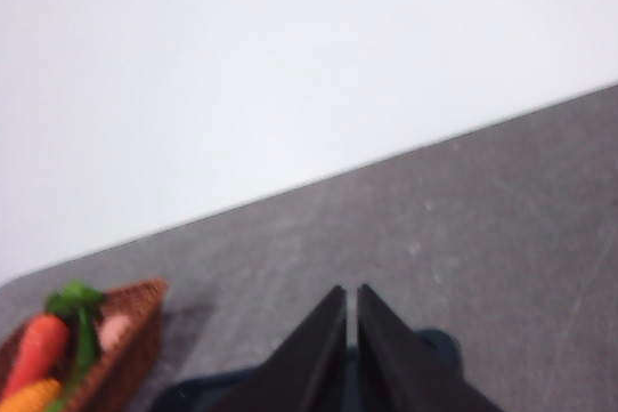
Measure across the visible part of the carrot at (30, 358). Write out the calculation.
Physical span ≈ 3.6 cm
Edges: (17, 353), (51, 366)
Span in pixels = sqrt((51 - 17)^2 + (366 - 353)^2) = 36 px
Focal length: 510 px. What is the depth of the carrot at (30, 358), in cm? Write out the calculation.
Distance = focal length * physical span / span in pixels = 510 * 3.6 / 36 = 51.0 cm
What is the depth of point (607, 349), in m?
0.325
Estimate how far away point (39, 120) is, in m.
0.827
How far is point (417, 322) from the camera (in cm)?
41.8
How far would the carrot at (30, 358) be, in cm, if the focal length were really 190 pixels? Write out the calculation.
Distance = focal length * physical span / span in pixels = 190 * 3.6 / 36 = 19.0 cm
